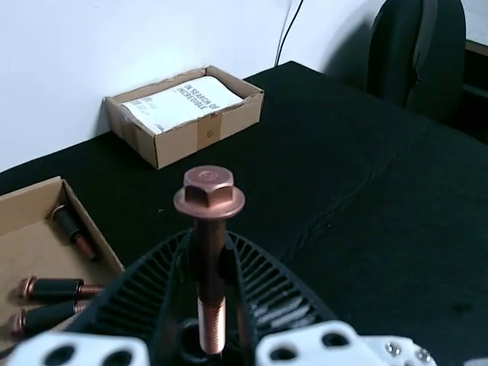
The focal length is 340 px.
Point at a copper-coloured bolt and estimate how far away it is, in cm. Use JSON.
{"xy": [33, 287], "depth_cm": 31.4}
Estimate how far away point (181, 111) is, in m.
0.487
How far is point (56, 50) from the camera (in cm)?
40.7
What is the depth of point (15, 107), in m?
0.410
